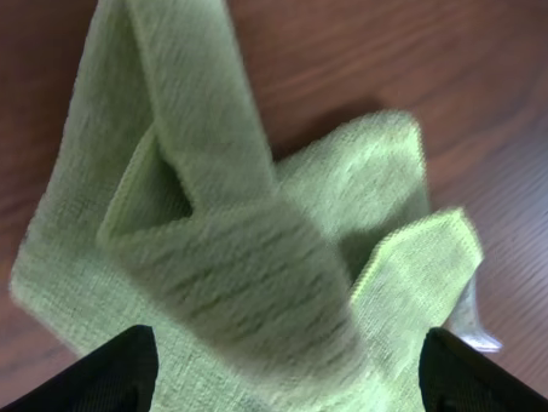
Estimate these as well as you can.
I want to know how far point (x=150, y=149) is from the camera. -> 11.9 centimetres
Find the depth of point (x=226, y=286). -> 10.7 centimetres
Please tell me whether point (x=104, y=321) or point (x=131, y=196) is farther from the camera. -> point (x=104, y=321)
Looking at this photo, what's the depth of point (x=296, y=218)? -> 11.9 centimetres
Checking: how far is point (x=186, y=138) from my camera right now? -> 11.9 centimetres
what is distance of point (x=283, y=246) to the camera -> 11.3 centimetres
